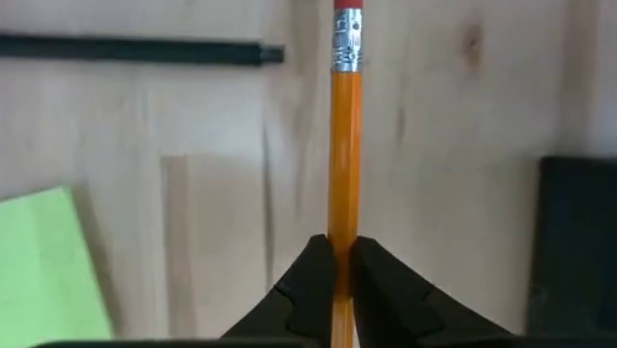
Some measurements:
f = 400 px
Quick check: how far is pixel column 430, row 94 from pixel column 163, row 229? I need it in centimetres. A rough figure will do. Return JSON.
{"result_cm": 12}
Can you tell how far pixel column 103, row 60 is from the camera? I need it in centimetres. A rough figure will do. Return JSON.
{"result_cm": 17}
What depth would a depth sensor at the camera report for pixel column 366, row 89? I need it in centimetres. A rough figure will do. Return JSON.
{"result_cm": 16}
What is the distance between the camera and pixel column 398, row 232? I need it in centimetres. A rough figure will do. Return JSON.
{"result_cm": 17}
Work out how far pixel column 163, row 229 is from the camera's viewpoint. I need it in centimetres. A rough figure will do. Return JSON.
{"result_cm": 17}
